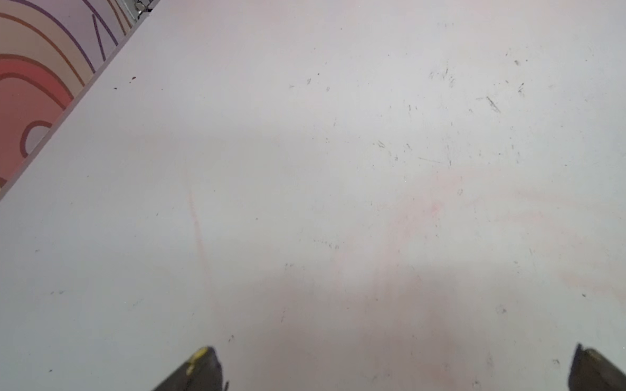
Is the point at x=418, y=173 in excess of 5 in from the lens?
yes

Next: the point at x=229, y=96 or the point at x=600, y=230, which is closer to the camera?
the point at x=600, y=230

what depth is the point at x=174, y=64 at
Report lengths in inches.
approximately 12.7 in

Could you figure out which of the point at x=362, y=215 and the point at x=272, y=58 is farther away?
the point at x=272, y=58

